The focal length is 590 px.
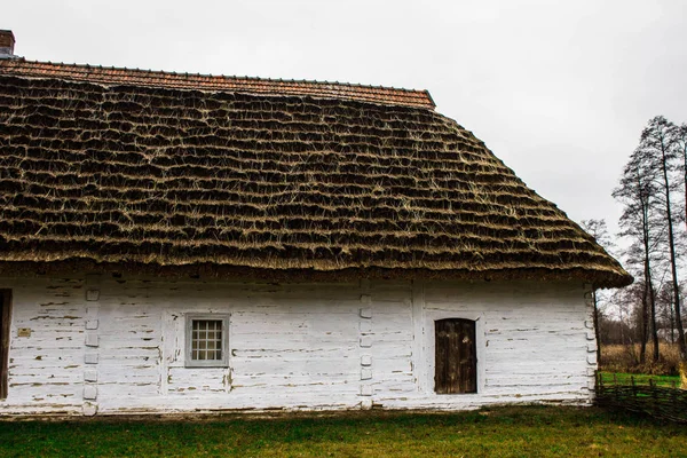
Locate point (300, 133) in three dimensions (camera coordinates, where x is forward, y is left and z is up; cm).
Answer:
(1176, 86, 191)

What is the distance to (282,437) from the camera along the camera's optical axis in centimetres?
842

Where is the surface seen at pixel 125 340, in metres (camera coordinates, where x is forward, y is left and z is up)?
(9.62, 3.57, -1.83)

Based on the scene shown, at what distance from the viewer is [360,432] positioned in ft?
29.0

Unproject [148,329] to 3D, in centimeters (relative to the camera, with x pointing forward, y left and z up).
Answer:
(970, 322, -165)

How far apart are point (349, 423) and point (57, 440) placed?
4.26 m

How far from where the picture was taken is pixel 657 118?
26.4 meters

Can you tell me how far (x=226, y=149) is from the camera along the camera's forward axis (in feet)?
36.1

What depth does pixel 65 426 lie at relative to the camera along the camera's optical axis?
348 inches

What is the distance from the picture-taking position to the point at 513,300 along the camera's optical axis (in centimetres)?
1079

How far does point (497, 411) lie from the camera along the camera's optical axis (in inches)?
404

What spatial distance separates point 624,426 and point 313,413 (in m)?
5.09

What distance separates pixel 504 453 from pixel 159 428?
16.5ft

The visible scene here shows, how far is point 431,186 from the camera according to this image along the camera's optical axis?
11.2 metres

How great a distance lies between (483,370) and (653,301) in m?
20.5

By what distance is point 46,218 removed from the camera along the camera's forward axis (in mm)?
9211

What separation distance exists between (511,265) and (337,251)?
3.01 meters

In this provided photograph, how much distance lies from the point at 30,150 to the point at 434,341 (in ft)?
25.8
